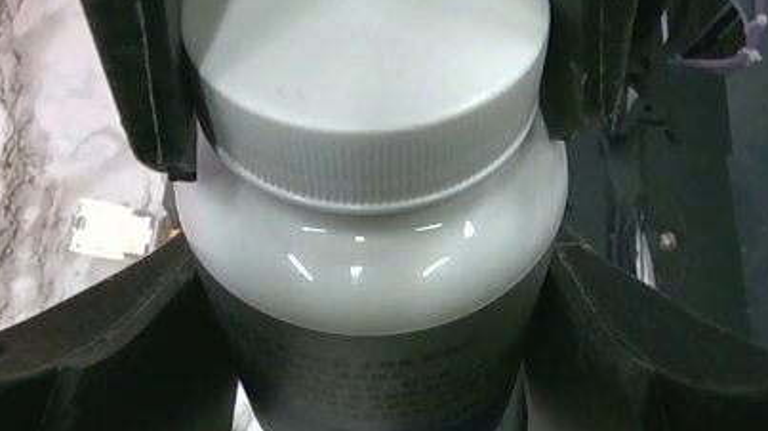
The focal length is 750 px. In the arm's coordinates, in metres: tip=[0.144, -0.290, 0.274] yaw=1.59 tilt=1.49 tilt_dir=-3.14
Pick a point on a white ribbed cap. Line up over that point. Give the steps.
White ribbed cap: pixel (366, 29)
Spot straight below the gripper: (384, 217)
Gap right in the image ≈ -0.007 m
Gap up in the image ≈ -0.020 m, ignoring height (the point only appears above the landing spot because of the viewpoint)
Image right, in the arm's axes = (cos(yaw), sin(yaw)) = (cos(1.59), sin(1.59)) = (-0.019, 1.000)
Image up, in the arm's axes = (-sin(yaw), cos(yaw)) = (-1.000, -0.019)
Move = gap right * image right + gap up * image up = -0.007 * (-0.019, 1.000) + (-0.020) * (-1.000, -0.019) = (0.020, -0.007) m
Goal = tip + move = (0.144, -0.290) + (0.020, -0.007) = (0.164, -0.297) m
Length of the move = sqrt(0.020^2 + (-0.007)^2) = 0.021 m
Lined up to begin with (within 0.02 m)? 0.021 >= 0.02, so no
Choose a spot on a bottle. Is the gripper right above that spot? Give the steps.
Bottle: pixel (370, 214)
Spot straight below the gripper: (384, 217)
Gap right in the image ≈ -0.006 m
Gap up in the image ≈ -0.035 m
Image right, in the arm's axes = (cos(yaw), sin(yaw)) = (cos(1.59), sin(1.59)) = (-0.019, 1.000)
Image up, in the arm's axes = (-sin(yaw), cos(yaw)) = (-1.000, -0.019)
Move = gap right * image right + gap up * image up = -0.006 * (-0.019, 1.000) + (-0.035) * (-1.000, -0.019) = (0.035, -0.005) m
Goal = tip + move = (0.144, -0.290) + (0.035, -0.005) = (0.179, -0.295) m
Length of the move = sqrt(0.035^2 + (-0.005)^2) = 0.035 m
Lined up (within 0.02 m)? 0.035 >= 0.02, so no
